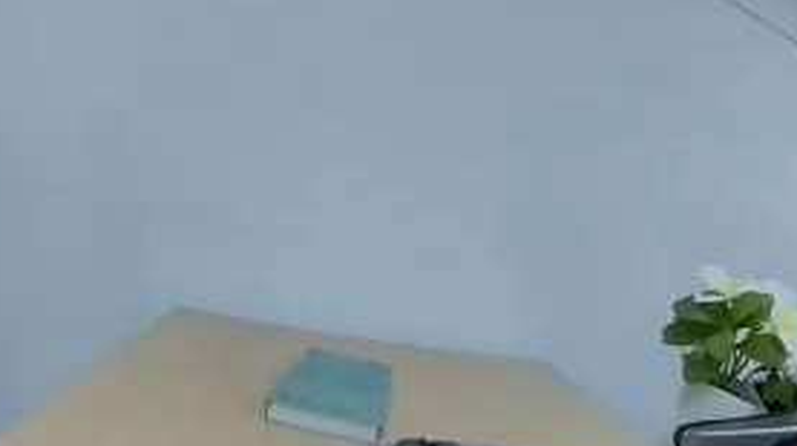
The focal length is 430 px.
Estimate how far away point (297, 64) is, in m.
1.029
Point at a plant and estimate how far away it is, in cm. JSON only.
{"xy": [743, 338], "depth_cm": 25.3}
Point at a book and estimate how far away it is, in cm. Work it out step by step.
Pixel: (329, 392)
Edge pixels: (277, 382), (387, 405)
Size in pixels = sqrt((387 - 277)^2 + (405 - 382)^2) = 112 px
Actual size ≈ 17.2 cm
Depth = focal length * actual size / size in pixels = 430 * 17.2 / 112 = 66.0 cm
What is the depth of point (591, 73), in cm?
117.9
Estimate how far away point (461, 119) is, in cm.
111.8
